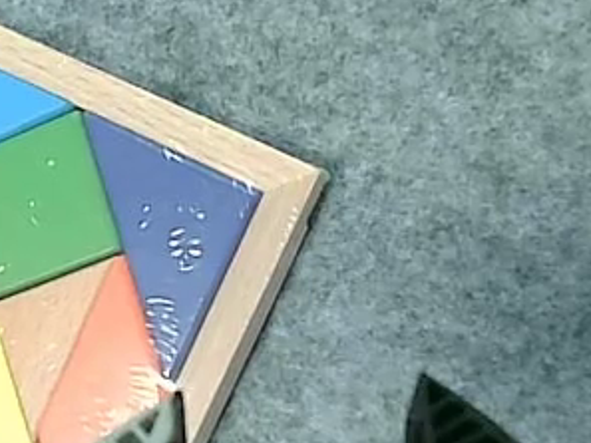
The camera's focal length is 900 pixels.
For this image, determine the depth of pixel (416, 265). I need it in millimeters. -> 193 millimeters
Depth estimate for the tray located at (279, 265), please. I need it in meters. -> 0.196 meters
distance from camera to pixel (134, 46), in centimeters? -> 21.1 centimeters
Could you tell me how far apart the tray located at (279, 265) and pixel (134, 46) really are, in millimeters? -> 62 millimeters
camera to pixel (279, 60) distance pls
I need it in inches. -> 8.0 inches
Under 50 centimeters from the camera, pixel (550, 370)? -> Yes
